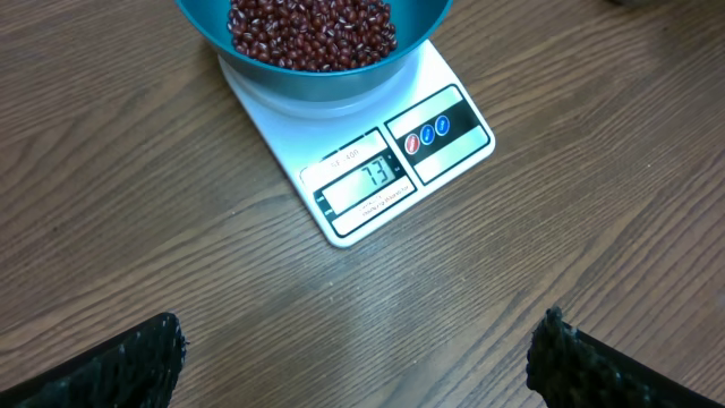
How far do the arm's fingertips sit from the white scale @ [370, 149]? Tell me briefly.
Roughly 18.8 cm.

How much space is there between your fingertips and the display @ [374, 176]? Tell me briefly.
Something like 17.9 cm.

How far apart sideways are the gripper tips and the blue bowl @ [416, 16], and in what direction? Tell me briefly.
About 3.6 cm to the right.

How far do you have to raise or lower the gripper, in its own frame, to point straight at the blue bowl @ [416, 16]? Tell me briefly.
It's 7.8 cm up.

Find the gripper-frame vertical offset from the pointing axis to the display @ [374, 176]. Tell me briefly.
You'd move 2.6 cm down.

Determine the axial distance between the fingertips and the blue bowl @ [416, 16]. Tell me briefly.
21.3 cm ahead.

